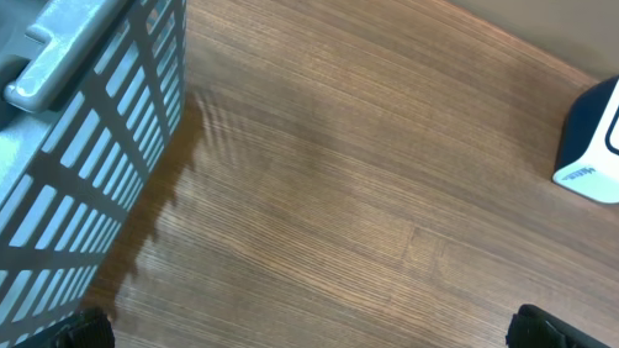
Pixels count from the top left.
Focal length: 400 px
The distance separating the grey slatted basket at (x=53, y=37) from the fingertips is 0.10 m.
